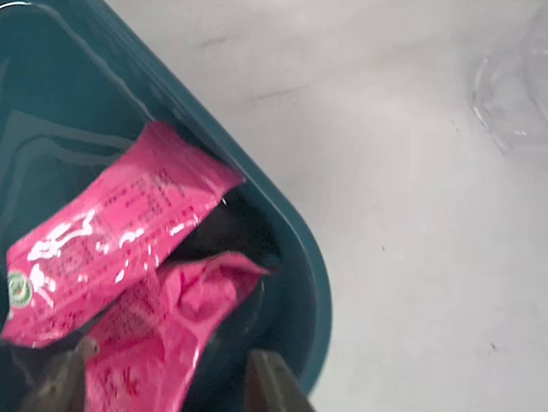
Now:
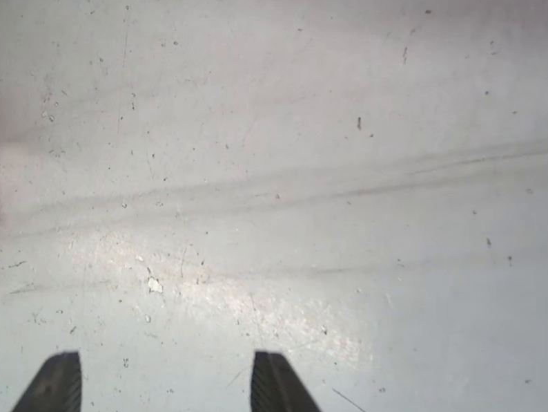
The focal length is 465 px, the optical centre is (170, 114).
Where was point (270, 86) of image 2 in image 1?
out of view
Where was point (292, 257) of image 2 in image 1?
out of view
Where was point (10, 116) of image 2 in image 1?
out of view
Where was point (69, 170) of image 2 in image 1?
out of view
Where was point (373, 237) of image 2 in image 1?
out of view
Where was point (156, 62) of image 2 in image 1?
out of view
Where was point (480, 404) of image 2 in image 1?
out of view
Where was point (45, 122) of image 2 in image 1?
out of view
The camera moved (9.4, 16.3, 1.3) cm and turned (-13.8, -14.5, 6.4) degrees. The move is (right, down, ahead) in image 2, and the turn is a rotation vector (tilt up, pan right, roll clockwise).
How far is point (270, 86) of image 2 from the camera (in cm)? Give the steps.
In image 1: out of view, so can't triangulate
Depth by eye ≈ 21.2 cm
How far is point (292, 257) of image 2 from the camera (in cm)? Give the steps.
In image 1: out of view, so can't triangulate
Depth by eye ≈ 21.5 cm
